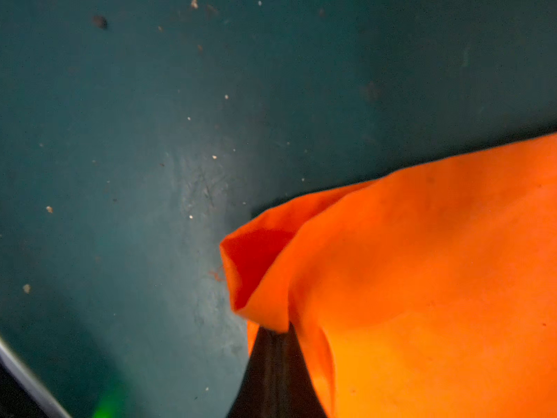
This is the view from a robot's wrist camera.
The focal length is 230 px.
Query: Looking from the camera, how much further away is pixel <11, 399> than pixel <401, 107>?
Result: 47 mm
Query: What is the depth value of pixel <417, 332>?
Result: 102 mm
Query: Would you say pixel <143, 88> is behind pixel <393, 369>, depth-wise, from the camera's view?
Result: no
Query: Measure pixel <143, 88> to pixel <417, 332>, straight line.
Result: 146 mm
